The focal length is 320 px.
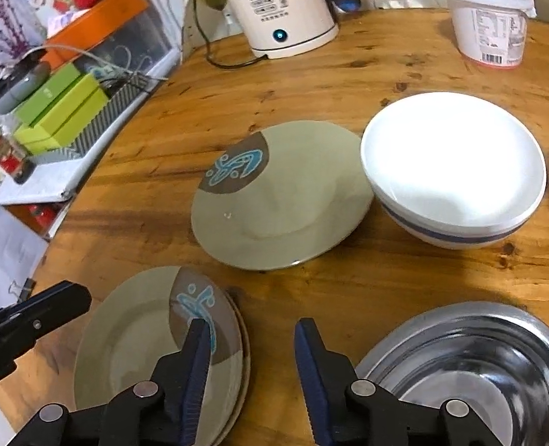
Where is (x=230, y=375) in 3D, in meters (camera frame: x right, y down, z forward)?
(-0.025, 0.088, 0.168)

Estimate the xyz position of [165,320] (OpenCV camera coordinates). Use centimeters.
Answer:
(-8.0, 7.2, 21.8)

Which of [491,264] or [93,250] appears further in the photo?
[93,250]

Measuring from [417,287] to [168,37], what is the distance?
2.651 feet

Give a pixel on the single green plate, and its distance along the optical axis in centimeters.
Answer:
(280, 199), 24.9 centimeters

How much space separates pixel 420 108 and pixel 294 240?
0.410 feet

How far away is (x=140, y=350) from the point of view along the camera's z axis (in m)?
0.21

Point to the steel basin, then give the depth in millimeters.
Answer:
[482,391], 123 millimeters

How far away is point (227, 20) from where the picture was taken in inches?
24.17

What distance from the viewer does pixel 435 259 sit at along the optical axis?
0.18m

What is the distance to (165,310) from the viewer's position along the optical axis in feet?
0.72

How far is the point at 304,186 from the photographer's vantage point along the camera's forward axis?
248mm

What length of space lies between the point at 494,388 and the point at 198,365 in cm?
14.9

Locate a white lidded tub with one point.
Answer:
(490,23)

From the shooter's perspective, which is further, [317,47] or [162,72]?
[162,72]

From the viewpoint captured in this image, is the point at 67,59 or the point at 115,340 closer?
the point at 115,340

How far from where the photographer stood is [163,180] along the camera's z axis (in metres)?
0.34

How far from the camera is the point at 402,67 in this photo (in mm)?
321

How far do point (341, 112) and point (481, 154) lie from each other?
0.523 feet

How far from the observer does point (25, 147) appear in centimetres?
60.8
